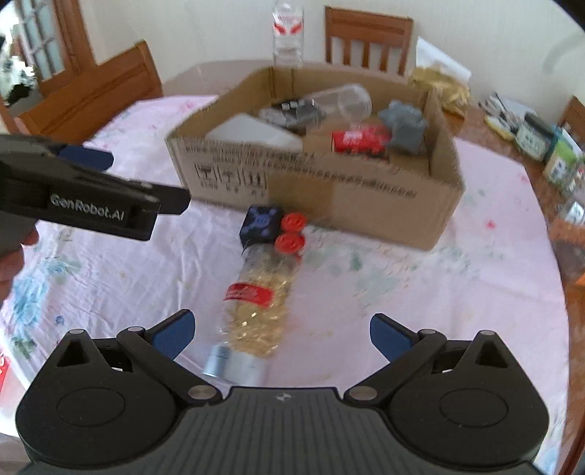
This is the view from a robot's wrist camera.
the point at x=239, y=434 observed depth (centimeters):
4.3
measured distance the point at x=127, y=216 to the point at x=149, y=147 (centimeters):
31.1
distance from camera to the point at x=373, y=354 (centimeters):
17.6
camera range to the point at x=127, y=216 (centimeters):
9.7
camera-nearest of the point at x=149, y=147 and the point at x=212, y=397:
point at x=212, y=397
